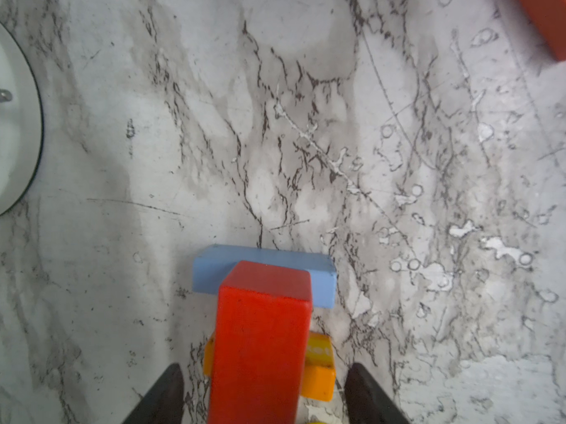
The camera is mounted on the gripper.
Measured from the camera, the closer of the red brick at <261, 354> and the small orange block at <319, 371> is the red brick.
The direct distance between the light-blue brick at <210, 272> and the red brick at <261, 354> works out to 43 mm.
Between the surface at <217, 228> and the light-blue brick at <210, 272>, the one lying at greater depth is the surface at <217, 228>.
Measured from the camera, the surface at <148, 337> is 153 mm away.
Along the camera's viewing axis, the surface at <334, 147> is 135 mm out.
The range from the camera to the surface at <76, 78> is 140 mm.
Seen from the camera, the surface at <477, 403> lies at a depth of 143 mm.
